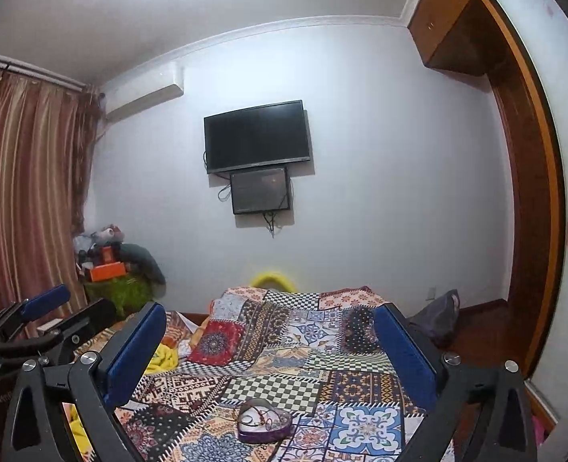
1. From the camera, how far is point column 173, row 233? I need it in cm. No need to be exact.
Its depth is about 180 centimeters.
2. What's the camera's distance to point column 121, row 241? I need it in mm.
The depth is 1648 millimeters.
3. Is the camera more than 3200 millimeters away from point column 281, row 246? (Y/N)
N
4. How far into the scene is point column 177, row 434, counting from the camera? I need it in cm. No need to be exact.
Approximately 30 centimeters.
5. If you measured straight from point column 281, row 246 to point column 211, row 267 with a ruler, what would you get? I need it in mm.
Somewhere around 557 millimeters.
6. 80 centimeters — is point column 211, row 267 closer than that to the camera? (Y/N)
N
